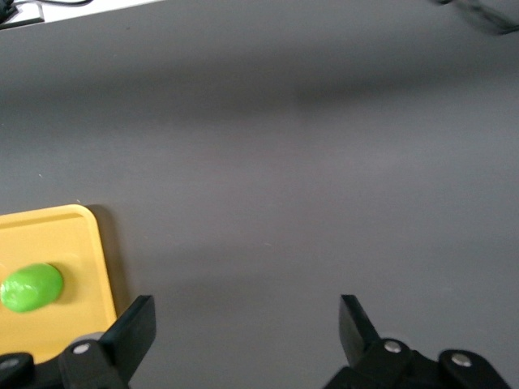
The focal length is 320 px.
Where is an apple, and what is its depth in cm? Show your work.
Position in the image: (31, 287)
Edge pixels: (22, 268), (39, 307)
Size in pixels = √((39 − 22)² + (307 − 268)²) = 43 px
Physical size ≈ 6.8 cm
Distance from the camera = focal length × physical size / size in pixels = 320 × 6.8 / 43 = 50.6 cm
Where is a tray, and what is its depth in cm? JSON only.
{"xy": [82, 243], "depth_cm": 53.8}
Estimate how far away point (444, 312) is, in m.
0.498
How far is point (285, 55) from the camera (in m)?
0.483
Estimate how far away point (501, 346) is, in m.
0.496
